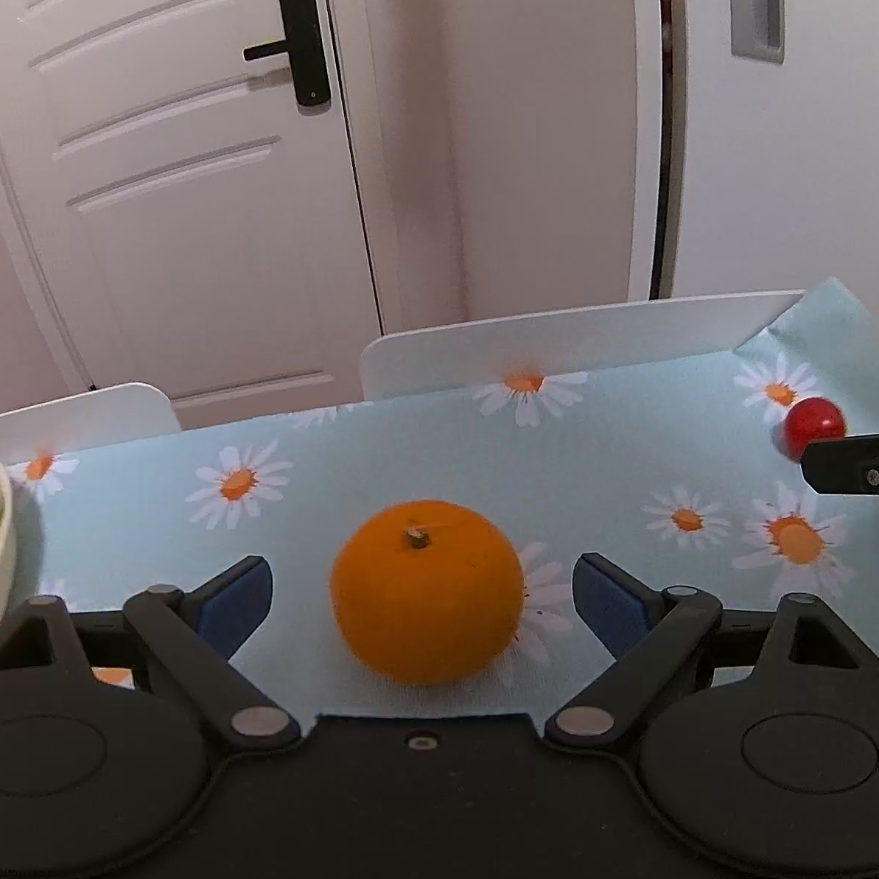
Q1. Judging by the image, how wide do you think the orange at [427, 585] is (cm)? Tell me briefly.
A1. Around 5.8 cm across.

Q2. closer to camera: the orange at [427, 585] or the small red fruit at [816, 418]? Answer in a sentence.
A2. The orange is nearer the lens.

